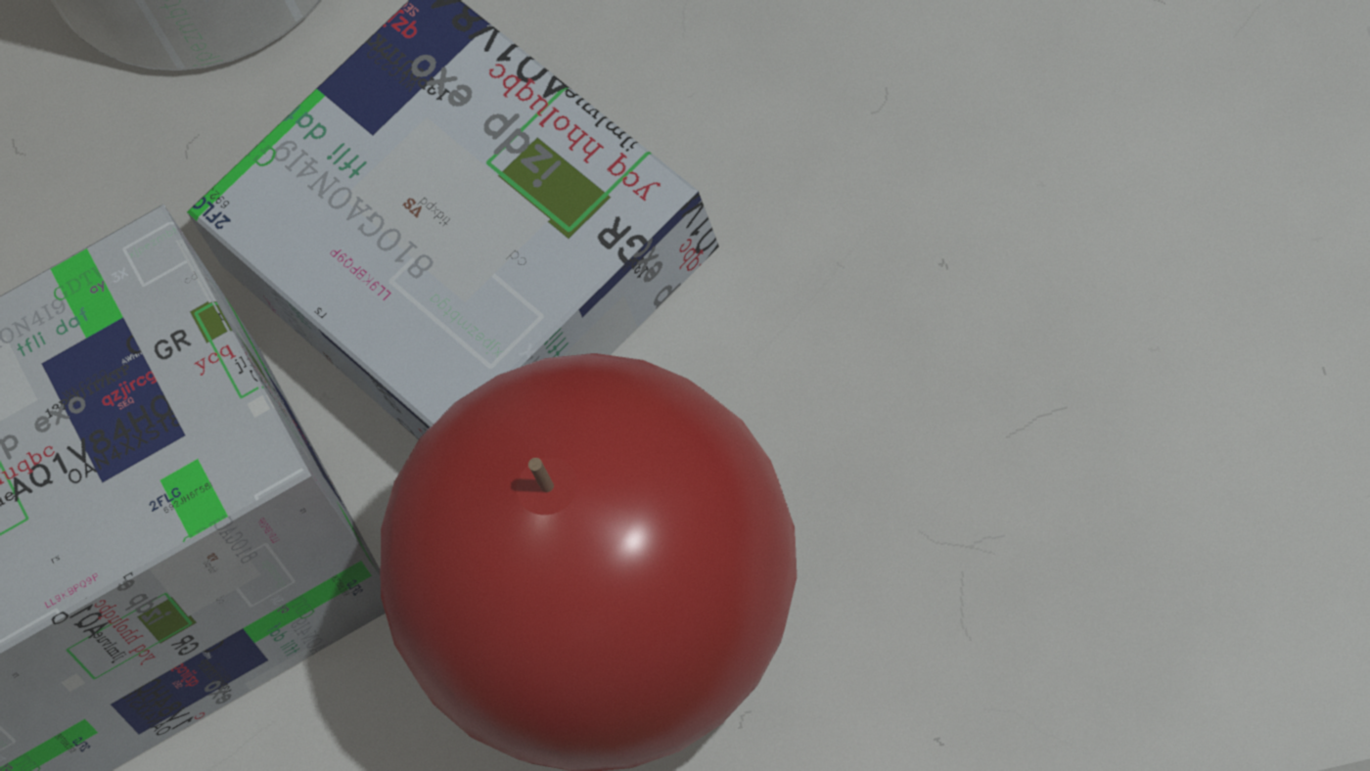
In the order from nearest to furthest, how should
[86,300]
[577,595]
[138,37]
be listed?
[577,595], [86,300], [138,37]

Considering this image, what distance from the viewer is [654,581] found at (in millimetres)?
655

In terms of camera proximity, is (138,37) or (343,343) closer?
(343,343)

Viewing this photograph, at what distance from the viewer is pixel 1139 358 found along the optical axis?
2.396 feet

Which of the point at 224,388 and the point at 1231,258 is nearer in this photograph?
the point at 224,388

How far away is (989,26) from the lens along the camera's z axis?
30.28 inches

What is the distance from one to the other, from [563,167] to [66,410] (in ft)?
0.387

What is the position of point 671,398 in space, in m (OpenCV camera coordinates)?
(-0.002, 0.002, 0.675)

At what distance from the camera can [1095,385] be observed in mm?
729

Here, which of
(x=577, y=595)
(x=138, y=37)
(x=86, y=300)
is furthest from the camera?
(x=138, y=37)

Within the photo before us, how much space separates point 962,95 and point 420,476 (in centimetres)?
16.1

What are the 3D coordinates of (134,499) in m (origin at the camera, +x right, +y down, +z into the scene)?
(-0.104, 0.022, 0.680)

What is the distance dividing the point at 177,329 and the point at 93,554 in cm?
4.8

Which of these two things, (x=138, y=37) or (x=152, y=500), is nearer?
(x=152, y=500)

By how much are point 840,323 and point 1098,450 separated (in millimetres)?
62

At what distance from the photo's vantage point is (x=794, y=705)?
2.335ft

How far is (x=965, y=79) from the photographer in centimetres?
76.5

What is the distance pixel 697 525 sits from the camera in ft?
2.165

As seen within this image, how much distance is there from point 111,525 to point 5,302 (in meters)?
0.055

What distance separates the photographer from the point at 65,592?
67.4 centimetres

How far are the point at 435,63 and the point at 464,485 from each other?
128 mm

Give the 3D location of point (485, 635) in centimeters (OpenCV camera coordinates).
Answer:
(-3.7, 4.6, 65.9)

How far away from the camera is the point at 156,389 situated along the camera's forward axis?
0.689 metres
